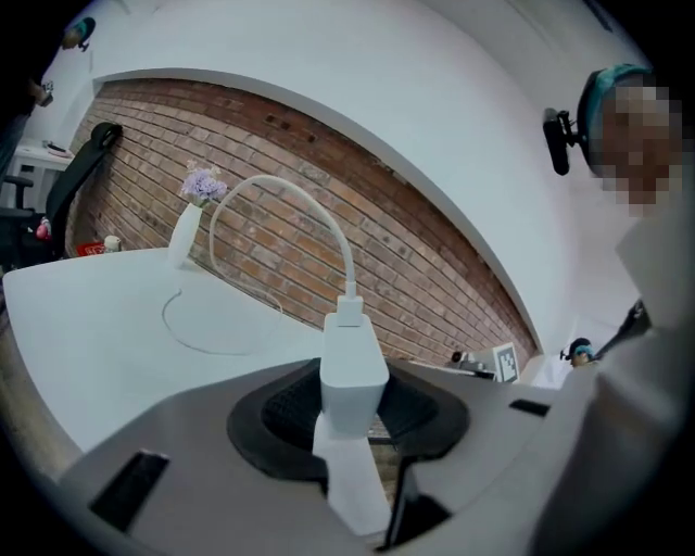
### Point (245, 153) vs the white charger located at (353, 367): is the first one farther from the camera?
Yes

### Has point (456, 156) got more than 38 cm of space between it and the camera?
Yes

### Give the 3D distance separating the white charger located at (353, 367) and point (253, 191). Measure in cm. Number only.
65.7

### distance camera point (427, 134)
Measure in cm. Number only.
44.0

